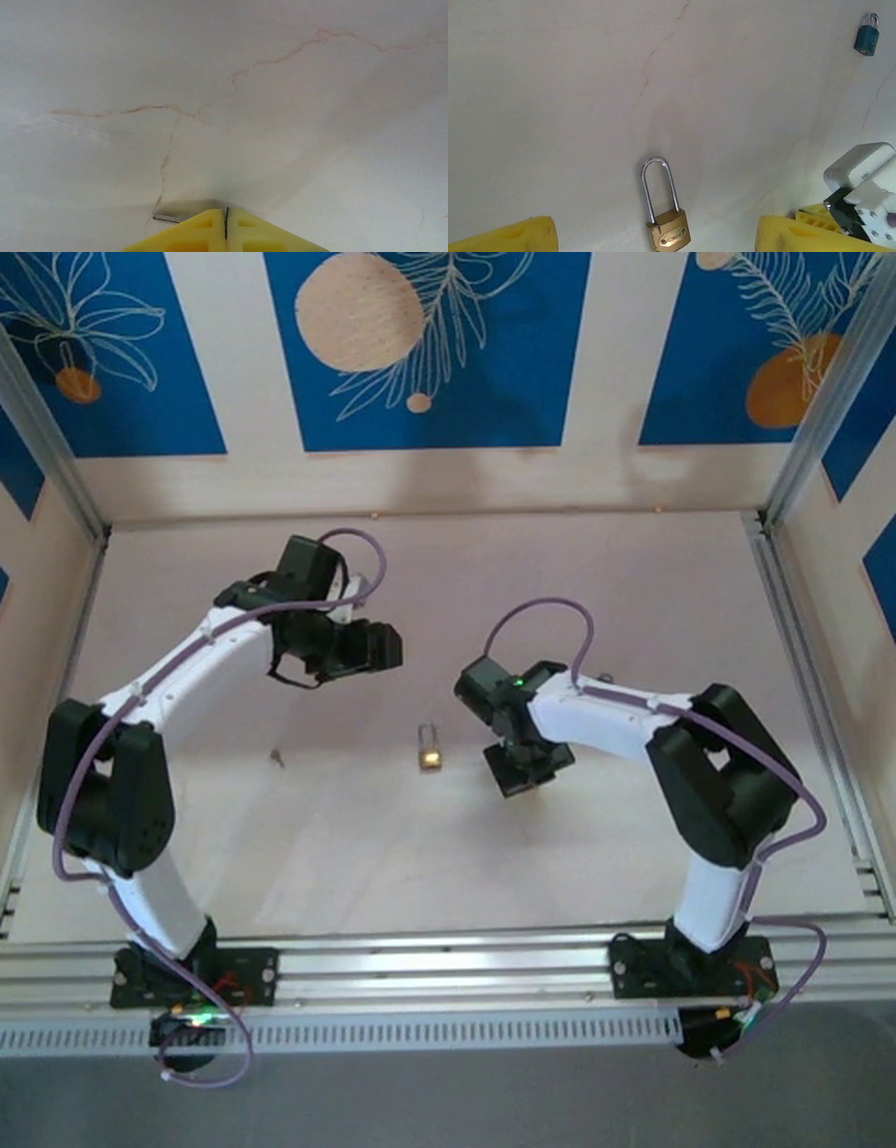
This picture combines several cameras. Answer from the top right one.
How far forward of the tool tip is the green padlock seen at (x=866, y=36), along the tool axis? I'd say 0.260 m.
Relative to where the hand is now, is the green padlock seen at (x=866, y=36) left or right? It's right for the green padlock seen at (x=866, y=36).
